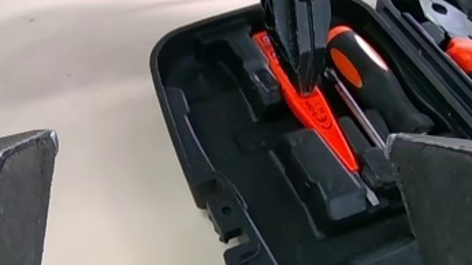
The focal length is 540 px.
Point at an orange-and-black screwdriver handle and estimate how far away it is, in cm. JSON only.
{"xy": [360, 66], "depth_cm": 28.6}
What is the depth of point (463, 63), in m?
0.282
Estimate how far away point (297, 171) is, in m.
0.253
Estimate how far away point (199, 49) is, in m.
0.309
